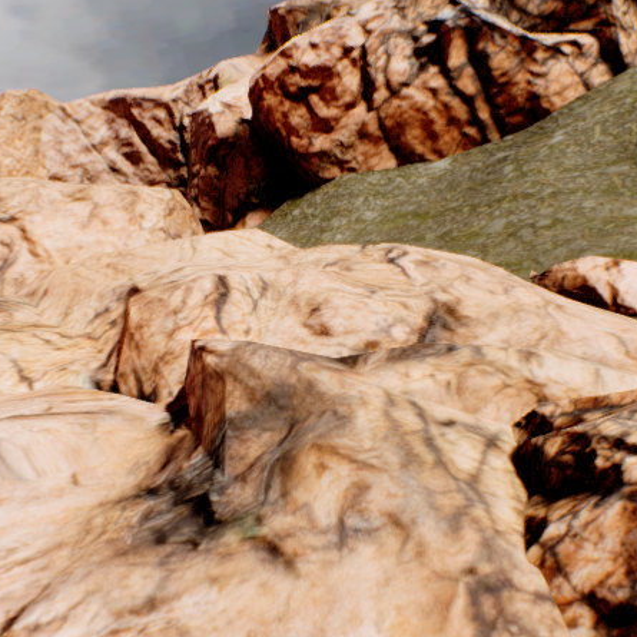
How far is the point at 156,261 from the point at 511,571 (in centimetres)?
1834

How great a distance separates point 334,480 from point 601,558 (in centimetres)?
284

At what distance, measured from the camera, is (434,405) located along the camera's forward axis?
8398 millimetres

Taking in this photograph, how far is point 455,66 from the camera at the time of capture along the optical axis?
106 feet

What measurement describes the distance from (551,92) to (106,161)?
50187 mm

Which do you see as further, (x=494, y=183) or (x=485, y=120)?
(x=485, y=120)

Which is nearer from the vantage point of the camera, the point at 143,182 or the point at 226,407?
the point at 226,407

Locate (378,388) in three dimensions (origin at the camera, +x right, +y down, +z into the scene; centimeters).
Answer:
(108, 129, 840)

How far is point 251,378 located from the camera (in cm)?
823

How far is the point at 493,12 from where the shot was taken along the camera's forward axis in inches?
1274

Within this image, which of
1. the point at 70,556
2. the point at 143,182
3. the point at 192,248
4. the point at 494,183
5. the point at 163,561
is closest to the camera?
the point at 163,561

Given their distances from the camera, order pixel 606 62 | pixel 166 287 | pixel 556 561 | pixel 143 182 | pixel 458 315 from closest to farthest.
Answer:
pixel 556 561
pixel 458 315
pixel 166 287
pixel 606 62
pixel 143 182

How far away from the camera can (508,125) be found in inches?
1292

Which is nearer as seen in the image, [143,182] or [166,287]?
[166,287]

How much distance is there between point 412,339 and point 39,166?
6360cm

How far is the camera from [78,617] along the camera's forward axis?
15.7 feet

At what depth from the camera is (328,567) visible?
4.89m

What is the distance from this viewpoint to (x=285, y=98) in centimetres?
3666

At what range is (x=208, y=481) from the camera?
7122 millimetres

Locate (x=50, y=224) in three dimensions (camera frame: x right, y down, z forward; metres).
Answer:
(-16.01, -5.63, 26.70)

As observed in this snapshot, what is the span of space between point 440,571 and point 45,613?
4.30 m

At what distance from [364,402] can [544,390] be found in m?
3.36

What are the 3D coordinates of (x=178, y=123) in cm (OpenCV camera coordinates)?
(-1661, -2286, 5360)
